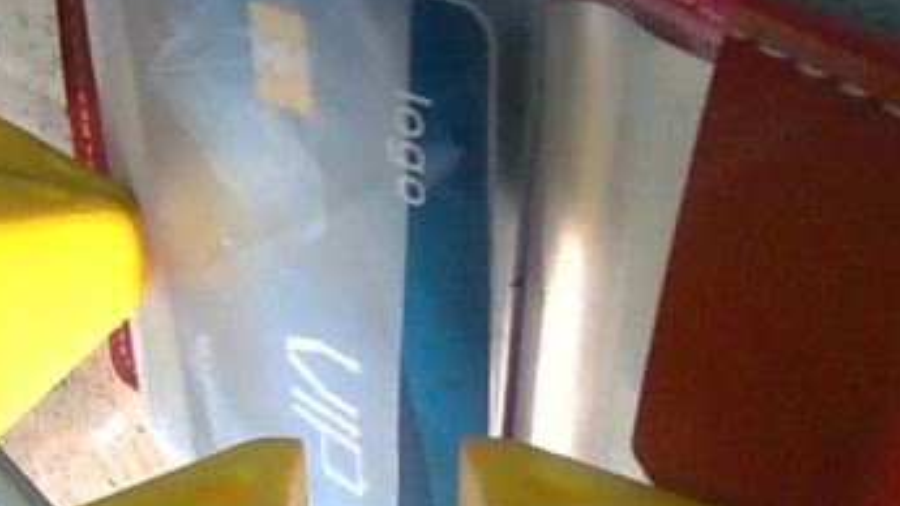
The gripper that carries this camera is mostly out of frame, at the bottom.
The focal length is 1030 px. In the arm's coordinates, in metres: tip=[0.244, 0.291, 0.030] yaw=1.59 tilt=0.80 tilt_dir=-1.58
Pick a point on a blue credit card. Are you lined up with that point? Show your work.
Blue credit card: pixel (447, 217)
Where the gripper would land if lowered vertically: (464, 426)
Error right in the image ≈ -0.003 m
Error up in the image ≈ 0.023 m
Image right, in the arm's axes = (cos(yaw), sin(yaw)) = (cos(1.59), sin(1.59)) = (-0.019, 1.000)
Image up, in the arm's axes = (-sin(yaw), cos(yaw)) = (-1.000, -0.019)
Move = error right × image right + error up × image up = -0.003 × (-0.019, 1.000) + 0.023 × (-1.000, -0.019) = (-0.023, -0.003) m
Goal = tip + move = (0.244, 0.291) + (-0.023, -0.003) = (0.221, 0.288) m
Distance to move = √((-0.023)² + (-0.003)²) = 0.023 m
Lined up (within 0.02 m)? 0.023 ≥ 0.02, so no
